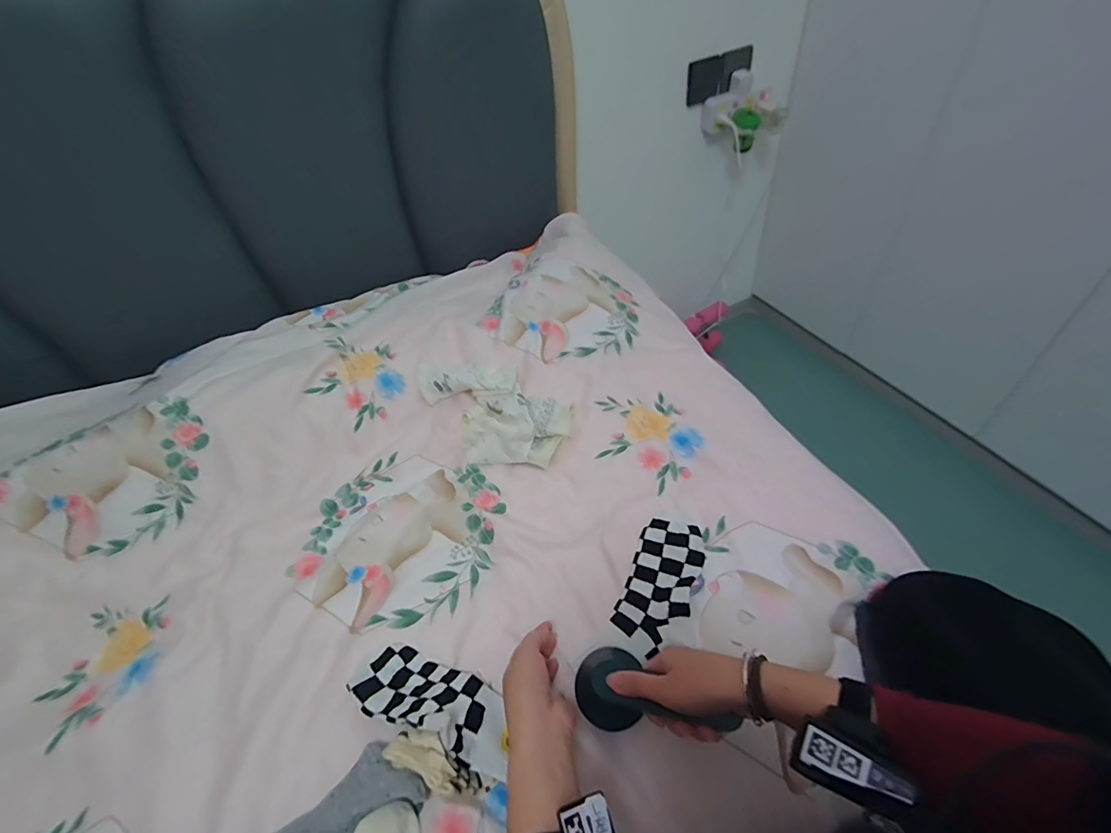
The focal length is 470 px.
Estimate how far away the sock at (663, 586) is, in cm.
55.0
